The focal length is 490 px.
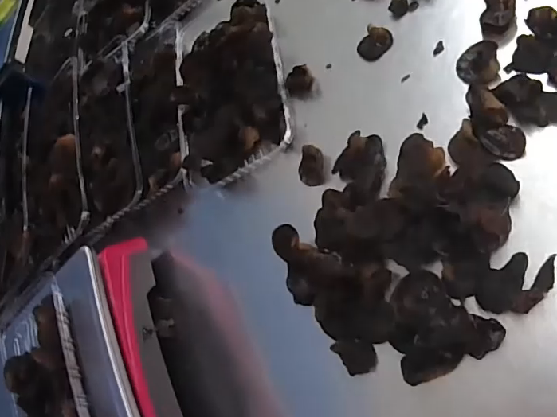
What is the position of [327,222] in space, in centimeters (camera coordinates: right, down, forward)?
(4.0, 1.2, 40.0)

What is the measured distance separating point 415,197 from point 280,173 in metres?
0.145

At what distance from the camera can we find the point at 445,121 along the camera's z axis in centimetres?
38.4

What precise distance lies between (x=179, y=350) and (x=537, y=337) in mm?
334

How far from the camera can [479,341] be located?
0.310m

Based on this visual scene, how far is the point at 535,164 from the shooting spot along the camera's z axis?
0.339 meters

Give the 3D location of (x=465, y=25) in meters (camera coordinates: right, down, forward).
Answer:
(0.156, -0.171, 0.402)

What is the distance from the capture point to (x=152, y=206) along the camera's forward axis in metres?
0.558

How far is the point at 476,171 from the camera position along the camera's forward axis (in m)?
0.336

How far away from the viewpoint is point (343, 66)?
0.462 meters

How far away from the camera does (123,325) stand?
1.356 ft

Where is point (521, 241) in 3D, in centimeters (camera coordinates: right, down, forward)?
(17.7, 2.2, 32.7)

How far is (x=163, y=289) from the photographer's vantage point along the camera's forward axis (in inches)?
19.71

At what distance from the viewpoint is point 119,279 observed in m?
0.441
